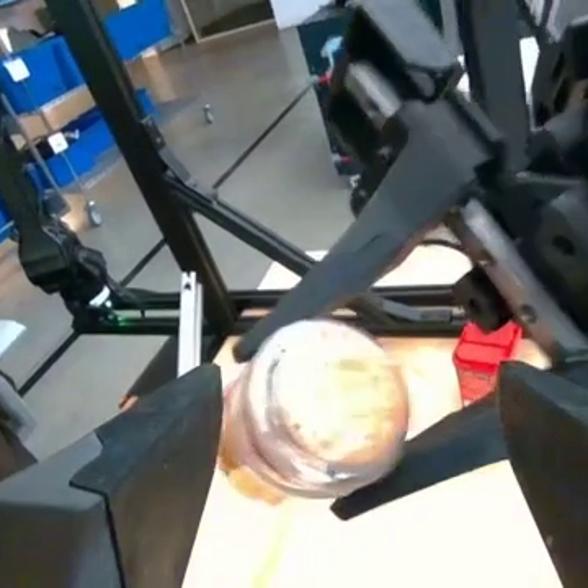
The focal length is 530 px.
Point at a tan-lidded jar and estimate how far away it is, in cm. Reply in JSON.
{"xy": [316, 400], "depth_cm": 10.8}
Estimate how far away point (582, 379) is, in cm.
12.8
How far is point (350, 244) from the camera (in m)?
0.139
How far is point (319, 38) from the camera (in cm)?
250.1
